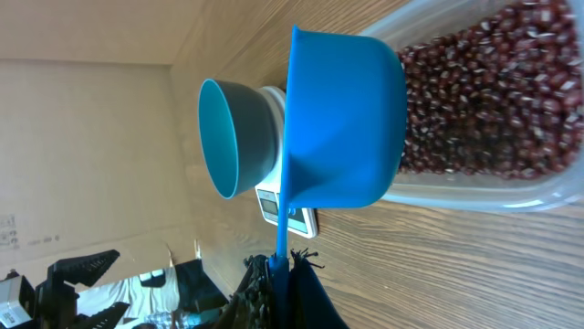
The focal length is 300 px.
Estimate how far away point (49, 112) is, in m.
0.97
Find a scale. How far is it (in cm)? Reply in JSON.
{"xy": [301, 216], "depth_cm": 41.4}
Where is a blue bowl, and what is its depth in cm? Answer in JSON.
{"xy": [235, 123], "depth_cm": 34.2}
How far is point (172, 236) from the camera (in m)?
1.17
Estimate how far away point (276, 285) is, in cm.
7.2
